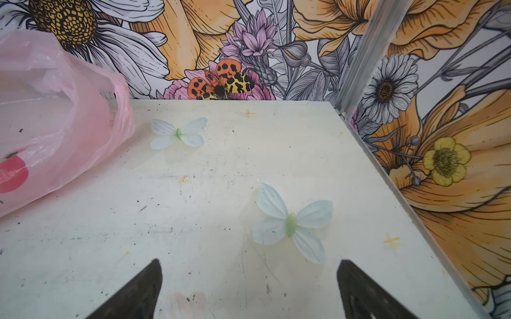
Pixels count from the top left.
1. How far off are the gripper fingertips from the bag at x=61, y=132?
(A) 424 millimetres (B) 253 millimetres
B
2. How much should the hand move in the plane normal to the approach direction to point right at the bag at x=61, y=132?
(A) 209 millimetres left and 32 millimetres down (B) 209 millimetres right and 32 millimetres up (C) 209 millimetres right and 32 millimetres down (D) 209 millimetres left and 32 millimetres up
D
